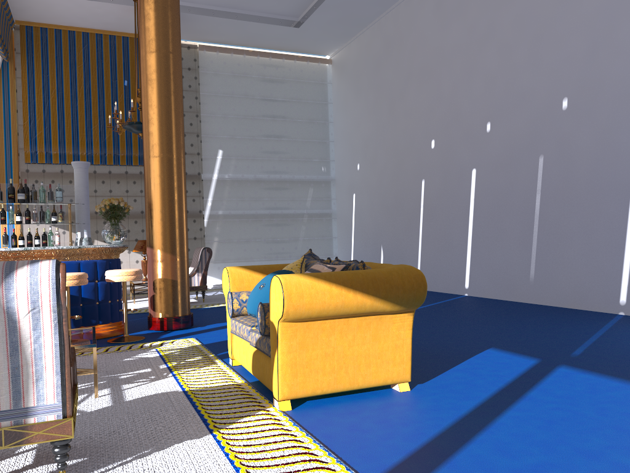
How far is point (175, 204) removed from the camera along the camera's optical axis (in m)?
6.64

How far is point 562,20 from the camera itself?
7.36 meters

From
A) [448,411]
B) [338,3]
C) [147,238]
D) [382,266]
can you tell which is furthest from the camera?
[338,3]

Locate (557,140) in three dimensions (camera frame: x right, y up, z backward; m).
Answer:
(3.18, 1.40, -7.51)

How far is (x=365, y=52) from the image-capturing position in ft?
41.2

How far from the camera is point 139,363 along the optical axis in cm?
479

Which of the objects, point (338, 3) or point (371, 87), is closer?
point (338, 3)

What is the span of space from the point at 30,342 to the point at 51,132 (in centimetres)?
1090

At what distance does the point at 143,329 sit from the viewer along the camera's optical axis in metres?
6.85

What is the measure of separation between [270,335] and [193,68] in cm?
1107

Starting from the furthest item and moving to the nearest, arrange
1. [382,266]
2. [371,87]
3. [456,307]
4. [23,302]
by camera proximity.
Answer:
[371,87] > [456,307] > [382,266] > [23,302]

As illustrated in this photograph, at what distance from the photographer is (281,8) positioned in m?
11.8

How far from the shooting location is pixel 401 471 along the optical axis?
7.90 feet

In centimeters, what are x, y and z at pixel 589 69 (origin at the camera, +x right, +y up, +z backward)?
(337, 221, -700)

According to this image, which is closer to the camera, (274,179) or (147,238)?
(147,238)

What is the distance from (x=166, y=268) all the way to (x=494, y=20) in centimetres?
627

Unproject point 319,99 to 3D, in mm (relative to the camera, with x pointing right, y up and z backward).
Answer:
(-186, 3692, -14118)

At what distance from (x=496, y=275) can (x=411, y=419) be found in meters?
6.08

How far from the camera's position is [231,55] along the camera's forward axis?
13208 mm

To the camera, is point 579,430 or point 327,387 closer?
point 579,430

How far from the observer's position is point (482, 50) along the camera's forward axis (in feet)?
29.1

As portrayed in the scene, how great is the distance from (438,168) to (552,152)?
8.90 feet

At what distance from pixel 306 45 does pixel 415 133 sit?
14.6 feet
